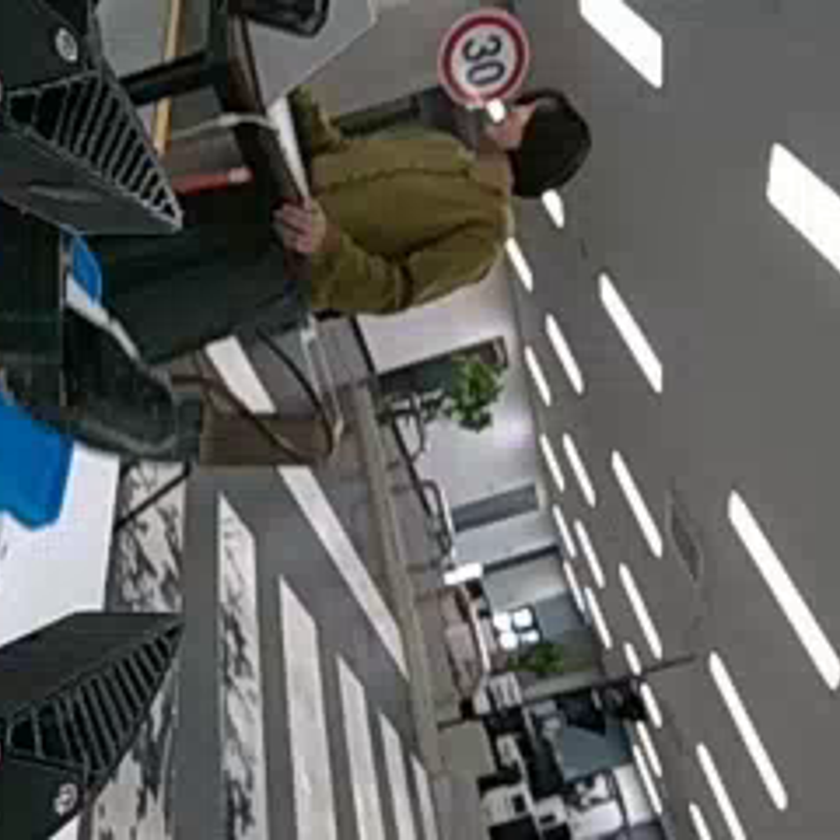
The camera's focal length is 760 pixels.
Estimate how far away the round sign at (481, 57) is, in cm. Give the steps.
True size ≈ 45.1 cm
Edge pixels: (442, 57), (530, 57)
Apparent size = 530 − 442 = 88 px
Distance = focal length × true size / apparent size = 760 × 45.1 / 88 = 389.5 cm
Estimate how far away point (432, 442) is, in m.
9.746
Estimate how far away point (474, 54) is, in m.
3.697
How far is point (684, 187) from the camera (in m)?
4.255
